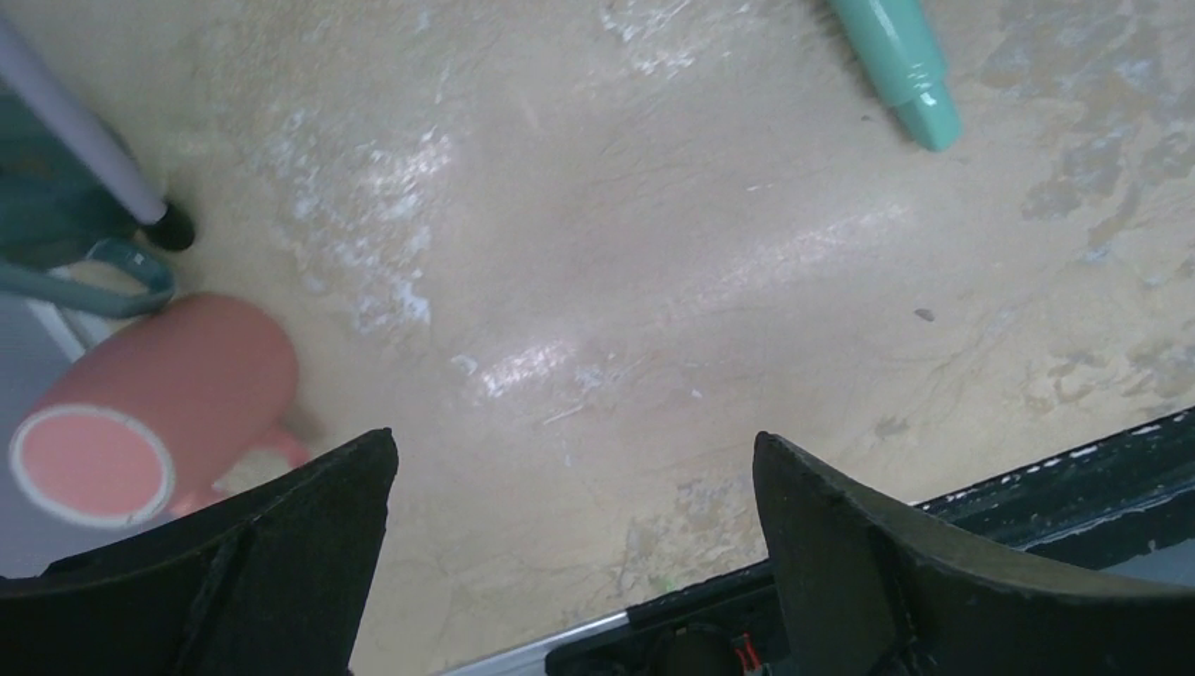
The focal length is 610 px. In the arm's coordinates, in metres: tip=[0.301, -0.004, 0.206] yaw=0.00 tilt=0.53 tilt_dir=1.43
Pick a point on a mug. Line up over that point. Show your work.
Mug: pixel (172, 400)
Spot straight below the gripper: (558, 274)
Offset right in the image ≈ -0.161 m
Offset up in the image ≈ -0.033 m
Image right, in the arm's axes = (cos(yaw), sin(yaw)) = (cos(0.00), sin(0.00)) = (1.000, 0.000)
Image up, in the arm's axes = (-sin(yaw), cos(yaw)) = (0.000, 1.000)
Move = offset right × image right + offset up × image up = -0.161 × (1.000, 0.000) + (-0.033) × (0.000, 1.000) = (-0.161, -0.033) m
New position = tip + move = (0.301, -0.004) + (-0.161, -0.033) = (0.140, -0.037) m
Length of the move = √((-0.161)² + (-0.033)²) = 0.164 m
Lined up before moving (within 0.02 m)? 0.164 ≥ 0.02, so no
